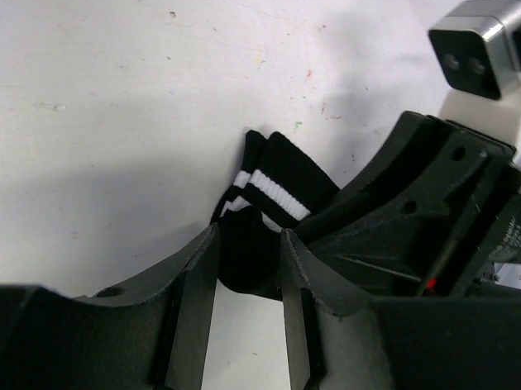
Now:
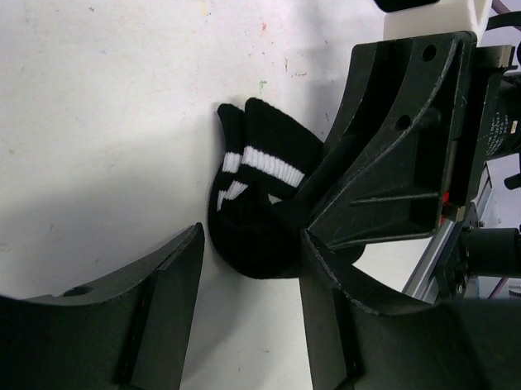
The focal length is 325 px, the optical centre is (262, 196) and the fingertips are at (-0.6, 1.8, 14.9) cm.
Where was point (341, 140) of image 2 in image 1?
[354, 195]
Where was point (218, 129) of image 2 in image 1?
[241, 149]
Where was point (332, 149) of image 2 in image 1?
[344, 200]
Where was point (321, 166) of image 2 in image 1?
[326, 212]
